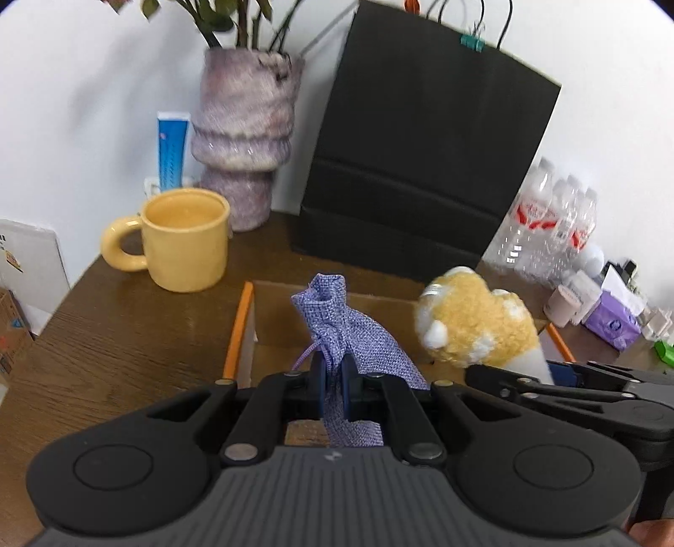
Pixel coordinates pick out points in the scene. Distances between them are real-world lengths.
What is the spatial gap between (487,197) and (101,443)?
41.0 cm

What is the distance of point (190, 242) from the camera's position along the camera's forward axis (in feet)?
0.89

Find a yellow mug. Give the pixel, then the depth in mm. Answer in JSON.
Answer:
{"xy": [185, 238], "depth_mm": 265}

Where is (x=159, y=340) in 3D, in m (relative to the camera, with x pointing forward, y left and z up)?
(0.252, 0.159, -0.052)

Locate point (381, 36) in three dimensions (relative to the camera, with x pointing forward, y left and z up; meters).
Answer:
(0.250, -0.049, 0.255)

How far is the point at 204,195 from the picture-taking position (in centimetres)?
32.1

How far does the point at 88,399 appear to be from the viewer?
0.602 feet

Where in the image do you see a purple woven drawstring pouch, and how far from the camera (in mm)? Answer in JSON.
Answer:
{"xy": [350, 333], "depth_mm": 149}

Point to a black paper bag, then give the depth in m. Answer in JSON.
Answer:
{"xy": [421, 156], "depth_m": 0.327}

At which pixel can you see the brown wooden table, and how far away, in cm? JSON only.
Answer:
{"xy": [127, 337], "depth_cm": 24.1}

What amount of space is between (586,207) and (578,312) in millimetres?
201

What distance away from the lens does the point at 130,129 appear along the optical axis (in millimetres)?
406

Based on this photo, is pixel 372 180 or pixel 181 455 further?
pixel 372 180

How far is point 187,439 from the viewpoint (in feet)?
0.19

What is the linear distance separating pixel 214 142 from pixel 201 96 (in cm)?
6.2

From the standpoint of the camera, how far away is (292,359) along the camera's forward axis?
275mm

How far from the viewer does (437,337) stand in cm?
16.2

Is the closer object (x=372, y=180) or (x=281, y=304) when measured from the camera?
(x=281, y=304)

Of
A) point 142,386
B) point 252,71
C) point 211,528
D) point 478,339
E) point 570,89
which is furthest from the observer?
point 570,89

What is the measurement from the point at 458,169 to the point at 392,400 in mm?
325

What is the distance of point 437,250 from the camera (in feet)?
1.31
